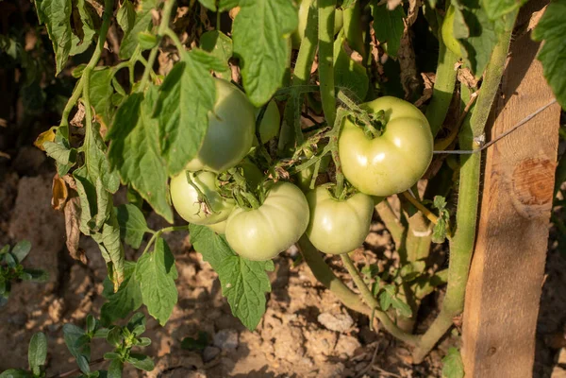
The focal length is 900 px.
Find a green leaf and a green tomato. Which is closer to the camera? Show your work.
Green leaf: at (141, 151), depth ≈ 61.8 cm
Green tomato: at (387, 149), depth ≈ 68.6 cm
Comparison: 61.8 < 68.6
Closer: green leaf
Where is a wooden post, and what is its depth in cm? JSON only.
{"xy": [513, 224], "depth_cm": 87.3}
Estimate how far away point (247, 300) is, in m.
0.84
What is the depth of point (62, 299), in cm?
119.6
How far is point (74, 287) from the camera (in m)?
1.22
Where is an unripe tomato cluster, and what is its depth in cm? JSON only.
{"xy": [287, 198], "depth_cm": 71.0}
